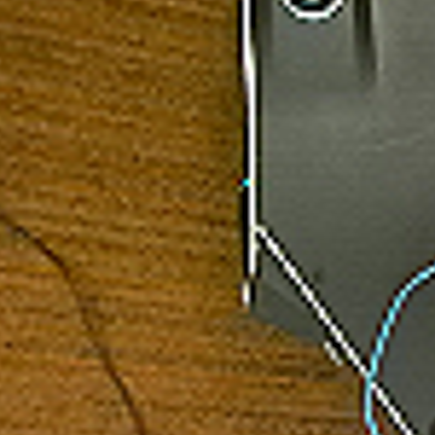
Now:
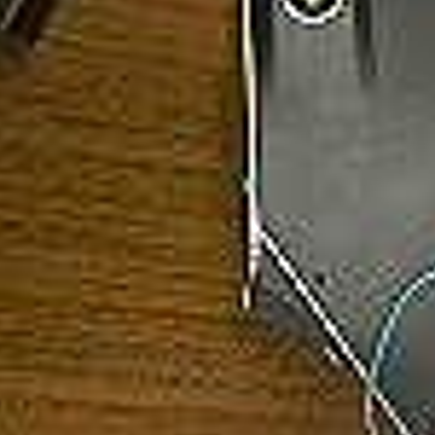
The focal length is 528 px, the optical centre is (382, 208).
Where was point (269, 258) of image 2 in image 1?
moved
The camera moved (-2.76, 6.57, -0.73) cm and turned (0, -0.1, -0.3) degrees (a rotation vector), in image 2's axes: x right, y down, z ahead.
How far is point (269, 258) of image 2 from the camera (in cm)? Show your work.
Match in image 1: it moved, so can't triangulate
Estimated depth ~ 40.5 cm
